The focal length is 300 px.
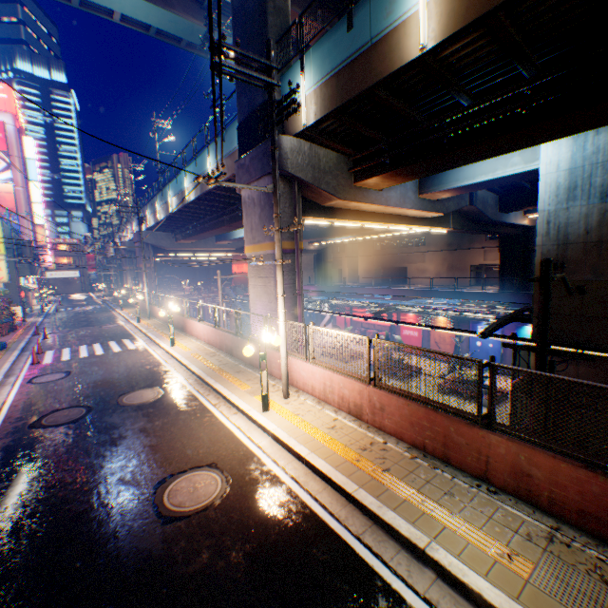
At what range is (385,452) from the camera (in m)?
6.44

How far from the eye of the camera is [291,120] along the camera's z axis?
12492 mm

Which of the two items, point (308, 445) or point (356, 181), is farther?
point (356, 181)

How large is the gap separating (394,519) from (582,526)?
262cm

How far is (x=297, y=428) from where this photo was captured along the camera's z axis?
7527 mm

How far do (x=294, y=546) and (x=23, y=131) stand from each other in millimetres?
72894

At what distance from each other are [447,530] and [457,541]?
0.20 metres

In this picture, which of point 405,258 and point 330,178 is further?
point 405,258

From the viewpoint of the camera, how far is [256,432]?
779 cm

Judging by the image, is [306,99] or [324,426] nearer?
[324,426]

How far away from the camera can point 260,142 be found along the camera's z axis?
13.1 m

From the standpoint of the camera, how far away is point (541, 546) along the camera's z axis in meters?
4.21

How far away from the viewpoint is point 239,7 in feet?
44.1

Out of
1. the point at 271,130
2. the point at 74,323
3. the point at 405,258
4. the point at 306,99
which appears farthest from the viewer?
the point at 405,258

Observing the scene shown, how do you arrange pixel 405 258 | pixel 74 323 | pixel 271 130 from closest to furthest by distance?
pixel 271 130, pixel 74 323, pixel 405 258

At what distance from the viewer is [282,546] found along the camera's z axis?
15.1 ft

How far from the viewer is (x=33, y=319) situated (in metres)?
29.0

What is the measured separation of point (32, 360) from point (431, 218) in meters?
25.3

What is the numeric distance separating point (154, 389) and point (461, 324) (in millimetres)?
26812

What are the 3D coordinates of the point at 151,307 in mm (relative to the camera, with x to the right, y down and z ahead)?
(-14067, 307, 28047)

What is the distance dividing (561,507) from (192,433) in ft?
24.8

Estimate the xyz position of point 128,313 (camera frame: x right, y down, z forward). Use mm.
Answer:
(-17900, 922, 31047)

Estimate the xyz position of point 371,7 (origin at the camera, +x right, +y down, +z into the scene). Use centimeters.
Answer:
(198, -867, 888)
